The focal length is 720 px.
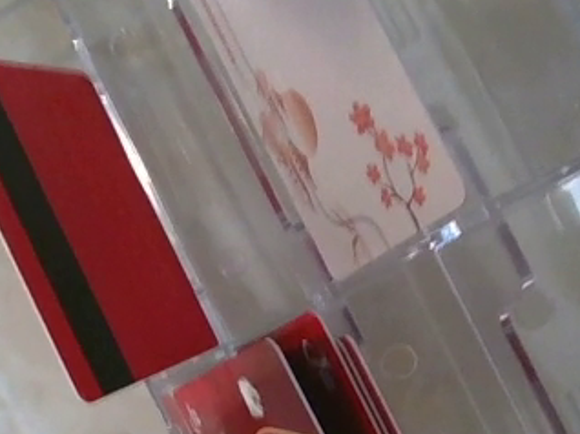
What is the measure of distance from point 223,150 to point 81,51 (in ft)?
0.17

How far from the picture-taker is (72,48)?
21.0 centimetres

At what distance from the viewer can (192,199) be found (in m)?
0.20

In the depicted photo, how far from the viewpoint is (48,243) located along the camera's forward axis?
16.2 centimetres

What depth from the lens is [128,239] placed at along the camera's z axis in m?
0.18

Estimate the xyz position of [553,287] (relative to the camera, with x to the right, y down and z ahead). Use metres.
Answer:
(0.070, 0.019, 0.190)

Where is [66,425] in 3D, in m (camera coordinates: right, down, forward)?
(-0.063, 0.059, 0.197)

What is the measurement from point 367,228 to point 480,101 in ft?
0.28

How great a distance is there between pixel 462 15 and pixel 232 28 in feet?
0.27

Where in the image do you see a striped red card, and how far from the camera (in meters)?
(62, 214), 0.169 meters

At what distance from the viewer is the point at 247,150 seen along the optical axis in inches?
7.93

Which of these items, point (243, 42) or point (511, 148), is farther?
point (511, 148)

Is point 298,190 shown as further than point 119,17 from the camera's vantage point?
No

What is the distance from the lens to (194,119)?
8.04 inches

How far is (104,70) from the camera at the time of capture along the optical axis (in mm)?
208

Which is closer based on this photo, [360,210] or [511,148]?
[360,210]

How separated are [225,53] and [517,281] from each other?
3.83 inches

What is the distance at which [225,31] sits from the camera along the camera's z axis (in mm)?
149
